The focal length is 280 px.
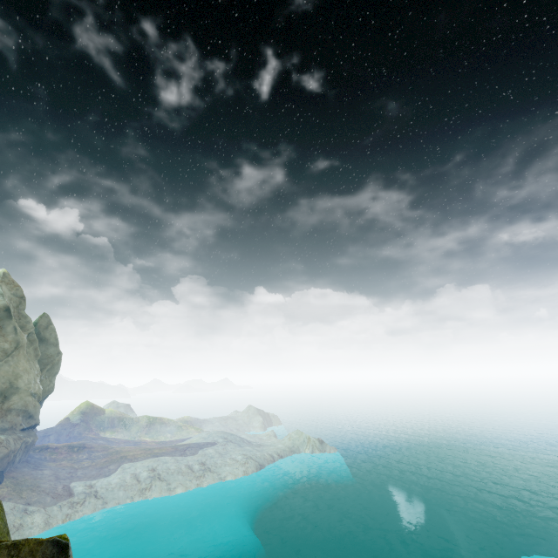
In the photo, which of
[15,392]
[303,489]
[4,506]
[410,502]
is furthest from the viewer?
[410,502]

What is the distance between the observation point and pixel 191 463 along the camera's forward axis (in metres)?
44.7

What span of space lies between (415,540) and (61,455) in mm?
55613

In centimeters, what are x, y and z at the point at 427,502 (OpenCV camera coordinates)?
(2977, 4479, 5588)

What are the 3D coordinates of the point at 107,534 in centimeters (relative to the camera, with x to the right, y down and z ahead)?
(-1912, 2846, 3114)

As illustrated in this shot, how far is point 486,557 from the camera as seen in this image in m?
39.1

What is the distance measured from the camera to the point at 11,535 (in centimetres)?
2775

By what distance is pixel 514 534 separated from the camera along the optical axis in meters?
44.0

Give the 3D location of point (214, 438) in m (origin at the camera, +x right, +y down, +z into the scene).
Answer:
(-12.85, 31.65, 55.19)

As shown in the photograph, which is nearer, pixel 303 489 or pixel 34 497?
pixel 34 497

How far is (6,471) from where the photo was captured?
34.0m

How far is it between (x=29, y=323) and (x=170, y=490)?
37.2 m

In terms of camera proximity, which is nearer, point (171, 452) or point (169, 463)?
point (169, 463)

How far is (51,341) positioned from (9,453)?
26.4 meters

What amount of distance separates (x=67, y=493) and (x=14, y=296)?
3369 cm

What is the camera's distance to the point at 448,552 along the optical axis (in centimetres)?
3938

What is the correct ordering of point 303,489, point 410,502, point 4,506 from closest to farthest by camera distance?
1. point 4,506
2. point 303,489
3. point 410,502

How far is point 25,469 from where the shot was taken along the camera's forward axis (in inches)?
1410

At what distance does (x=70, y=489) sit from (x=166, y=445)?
2215cm

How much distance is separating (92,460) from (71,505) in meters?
11.1

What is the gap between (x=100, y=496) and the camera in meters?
35.5

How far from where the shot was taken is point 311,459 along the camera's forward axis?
55.9 metres
